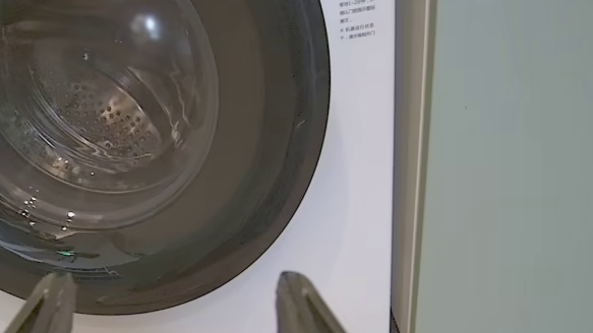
Find the depth of the point at x=219, y=196. Answer in m.
=> 0.508
I'd like to know the distance between the point at x=335, y=62 and the point at x=469, y=183. Answer in m.
=> 0.199
Does the point at x=254, y=51 appear deeper in the image than the point at x=514, y=289?
=> No
